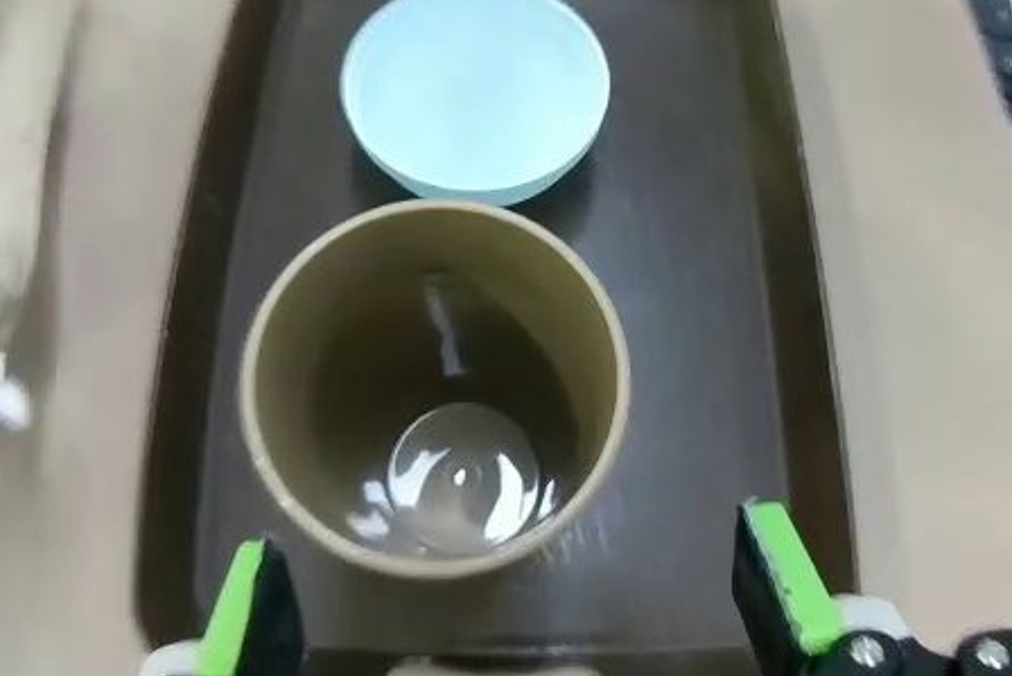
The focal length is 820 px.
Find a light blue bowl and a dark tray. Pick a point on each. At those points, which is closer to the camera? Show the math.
Light blue bowl: pixel (475, 78), depth ≈ 34.3 cm
Dark tray: pixel (685, 206), depth ≈ 38.8 cm
Compare the depths: 34.3 < 38.8
Closer: light blue bowl
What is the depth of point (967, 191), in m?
0.42
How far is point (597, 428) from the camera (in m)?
0.20
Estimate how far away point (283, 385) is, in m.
0.20
